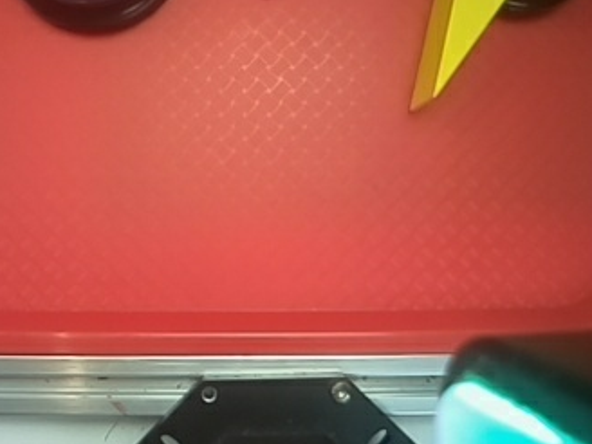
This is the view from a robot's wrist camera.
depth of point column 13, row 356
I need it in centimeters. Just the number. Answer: 27.0
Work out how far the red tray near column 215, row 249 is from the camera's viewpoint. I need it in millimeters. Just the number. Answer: 288
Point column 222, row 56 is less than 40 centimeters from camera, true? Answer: yes
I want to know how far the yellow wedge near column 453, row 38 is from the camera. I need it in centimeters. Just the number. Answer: 27.8
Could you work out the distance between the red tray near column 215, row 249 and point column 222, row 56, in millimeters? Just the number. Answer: 95
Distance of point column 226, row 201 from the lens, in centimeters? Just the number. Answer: 28.9
